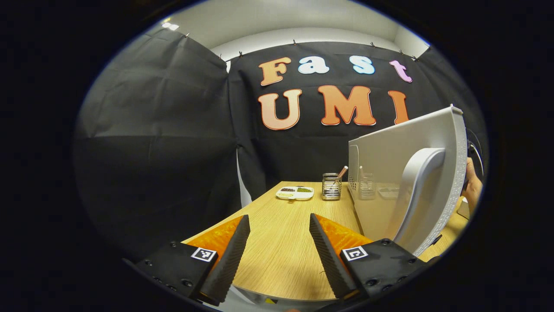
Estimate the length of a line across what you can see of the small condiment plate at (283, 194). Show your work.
Actual size ~ 16.9 cm
Edges: (275, 193), (314, 193)
Apparent size = 314 - 275 = 39 px
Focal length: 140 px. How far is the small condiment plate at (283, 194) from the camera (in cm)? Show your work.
Depth = focal length * actual size / apparent size = 140 * 16.9 / 39 = 60.7 cm
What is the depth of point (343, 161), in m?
0.84
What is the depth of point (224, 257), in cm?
6.2
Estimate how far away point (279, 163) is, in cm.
98.5
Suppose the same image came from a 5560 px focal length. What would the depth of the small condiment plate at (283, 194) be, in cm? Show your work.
Depth = focal length * actual size / apparent size = 5560 * 16.9 / 39 = 2409.3 cm
